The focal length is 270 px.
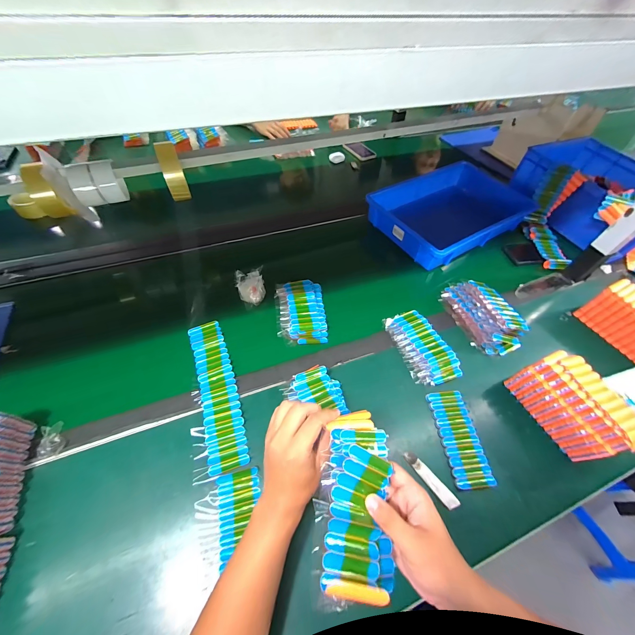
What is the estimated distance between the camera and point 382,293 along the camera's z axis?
0.879 m

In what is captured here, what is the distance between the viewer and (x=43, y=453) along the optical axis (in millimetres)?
409

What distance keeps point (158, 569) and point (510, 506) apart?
0.520 meters

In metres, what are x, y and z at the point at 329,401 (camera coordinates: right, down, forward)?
(0.021, 0.141, 0.457)

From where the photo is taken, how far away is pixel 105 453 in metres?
0.431

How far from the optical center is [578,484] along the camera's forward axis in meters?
0.456

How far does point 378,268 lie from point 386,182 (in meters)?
0.765

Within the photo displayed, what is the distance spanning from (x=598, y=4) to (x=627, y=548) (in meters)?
1.759

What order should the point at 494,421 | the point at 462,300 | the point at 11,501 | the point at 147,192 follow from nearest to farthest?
the point at 11,501 < the point at 494,421 < the point at 462,300 < the point at 147,192

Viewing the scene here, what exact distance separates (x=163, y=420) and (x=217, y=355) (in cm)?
14.2

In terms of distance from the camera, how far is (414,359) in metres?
0.547

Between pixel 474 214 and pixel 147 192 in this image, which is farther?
pixel 147 192

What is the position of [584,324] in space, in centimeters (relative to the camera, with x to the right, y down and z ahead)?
(63.4, 1.8, 64.5)

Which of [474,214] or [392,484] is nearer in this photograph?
[392,484]

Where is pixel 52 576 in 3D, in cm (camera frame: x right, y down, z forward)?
(-35.1, 34.2, 36.0)

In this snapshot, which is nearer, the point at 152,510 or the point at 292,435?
the point at 292,435

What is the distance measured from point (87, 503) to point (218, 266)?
0.624 metres

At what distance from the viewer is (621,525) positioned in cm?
108.8

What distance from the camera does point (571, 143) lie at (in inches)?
36.61

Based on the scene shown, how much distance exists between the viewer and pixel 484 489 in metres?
0.428

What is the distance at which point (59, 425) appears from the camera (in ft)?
1.489

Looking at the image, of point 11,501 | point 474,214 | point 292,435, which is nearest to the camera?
point 292,435

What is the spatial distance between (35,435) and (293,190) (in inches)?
63.44
